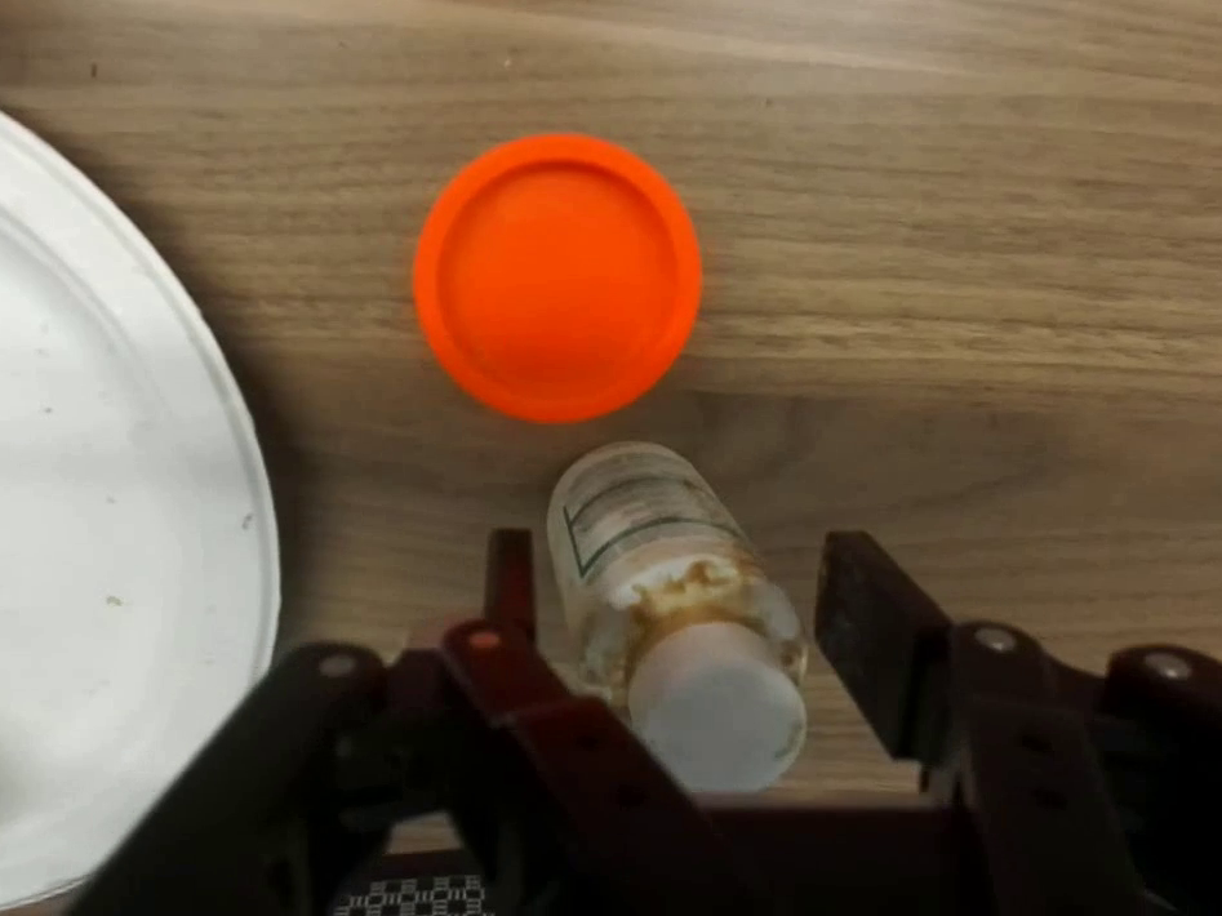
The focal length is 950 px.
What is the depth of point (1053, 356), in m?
0.232
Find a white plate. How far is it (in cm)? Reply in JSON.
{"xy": [29, 414], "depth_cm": 22.4}
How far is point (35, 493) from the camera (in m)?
0.231
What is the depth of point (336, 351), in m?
0.225
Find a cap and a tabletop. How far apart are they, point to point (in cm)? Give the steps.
Cap: pixel (720, 711), depth ~ 14.6 cm
Tabletop: pixel (971, 247), depth ~ 22.3 cm
Offset in the image plane ~ 11.7 cm
Depth offset = 22.3 - 14.6 = 7.7 cm
Distance = sqrt(offset in the image plane**2 + depth offset**2) = sqrt(11.7**2 + 7.7**2) = 14.0 cm
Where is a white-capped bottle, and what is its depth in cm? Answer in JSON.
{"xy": [662, 594], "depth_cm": 16.1}
